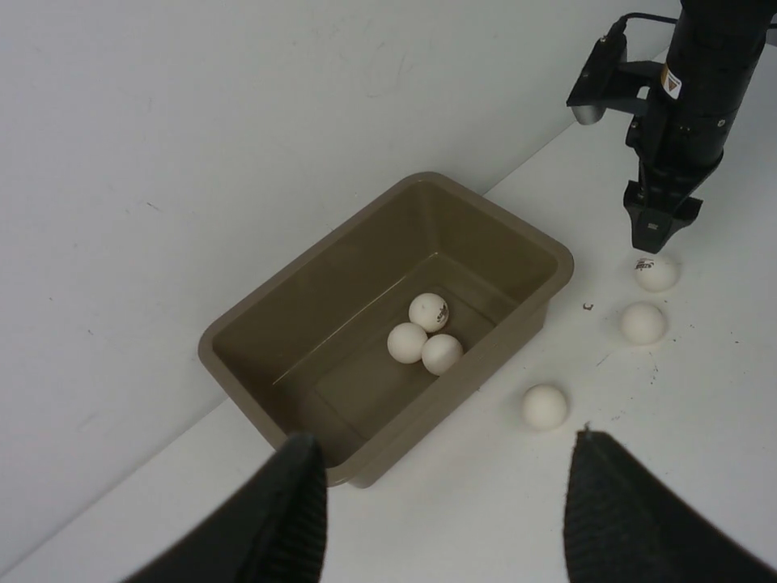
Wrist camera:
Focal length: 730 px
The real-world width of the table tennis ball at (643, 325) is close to 39 millimetres.
